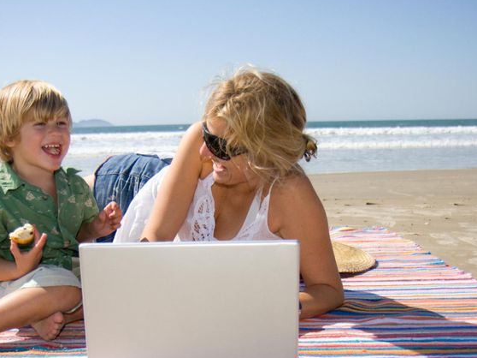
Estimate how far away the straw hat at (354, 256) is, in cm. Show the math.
Opposite edges: (335, 259), (375, 259)
Real size ≈ 25.7 cm
Size in pixels = 375 − 335 = 40 px
Focal length ≈ 530 px
Depth = focal length × real size ÷ size in pixels = 530 × 25.7 ÷ 40 = 340.5 cm
